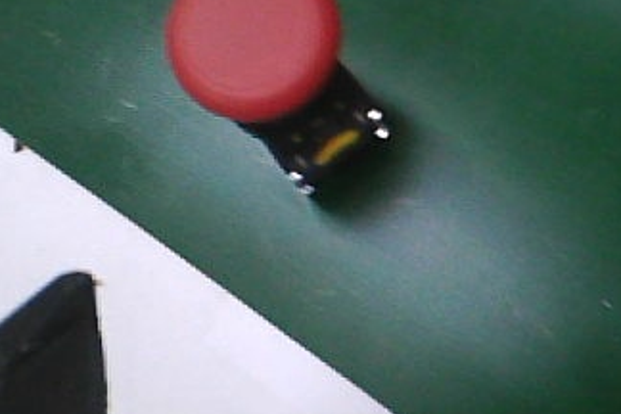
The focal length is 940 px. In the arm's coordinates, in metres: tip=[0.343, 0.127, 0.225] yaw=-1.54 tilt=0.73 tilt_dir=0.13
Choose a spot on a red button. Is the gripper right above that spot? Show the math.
Red button: at (253, 27)
Spot straight below the gripper: (449, 397)
Gap right in the picture ≈ -0.036 m
Gap up in the picture ≈ 0.072 m
Picture right, in the arm's axes = (cos(yaw), sin(yaw)) = (cos(-1.54), sin(-1.54)) = (0.031, -1.000)
Picture up, in the arm's axes = (-sin(yaw), cos(yaw)) = (1.000, 0.031)
Move = gap right * picture right + gap up * picture up = -0.036 * (0.031, -1.000) + 0.072 * (1.000, 0.031) = (0.071, 0.038) m
Target = tip + move = (0.343, 0.127) + (0.071, 0.038) = (0.414, 0.165) m
Distance to move = sqrt(0.071^2 + 0.038^2) = 0.081 m
Lined up (within 0.02 m)? 0.081 >= 0.02, so no
